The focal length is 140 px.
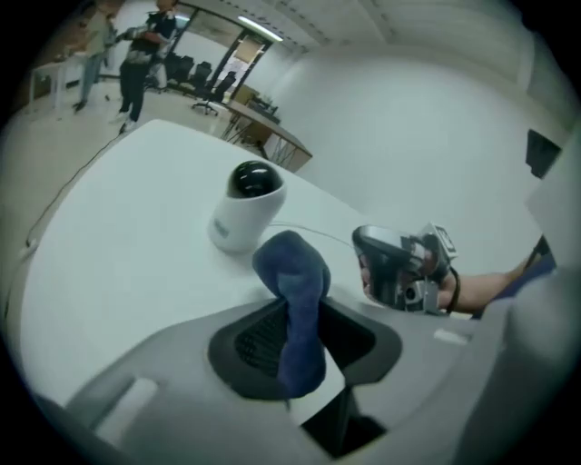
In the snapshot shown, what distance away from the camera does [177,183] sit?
6.54 inches

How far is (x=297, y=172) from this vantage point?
5.223 feet

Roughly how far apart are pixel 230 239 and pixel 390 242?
0.20 meters

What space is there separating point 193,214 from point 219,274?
91 millimetres

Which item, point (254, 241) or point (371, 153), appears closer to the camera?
point (254, 241)

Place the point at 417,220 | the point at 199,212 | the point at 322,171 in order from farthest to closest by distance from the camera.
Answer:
the point at 322,171
the point at 417,220
the point at 199,212

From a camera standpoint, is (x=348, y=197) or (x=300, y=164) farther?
(x=300, y=164)

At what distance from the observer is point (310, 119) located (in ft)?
5.03

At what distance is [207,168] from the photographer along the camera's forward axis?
0.764 ft

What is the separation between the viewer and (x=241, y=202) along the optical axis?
12.2 centimetres

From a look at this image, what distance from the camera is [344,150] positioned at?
45.48 inches

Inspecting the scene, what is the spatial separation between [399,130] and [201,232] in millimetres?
1391

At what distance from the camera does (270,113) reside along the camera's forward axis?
2.03 m

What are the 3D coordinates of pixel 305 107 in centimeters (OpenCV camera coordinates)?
(12.6, -186.6, 165.0)

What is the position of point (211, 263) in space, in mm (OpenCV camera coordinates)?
(-98, 38, 141)

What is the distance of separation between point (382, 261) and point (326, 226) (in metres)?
0.25

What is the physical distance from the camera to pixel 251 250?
0.608ft
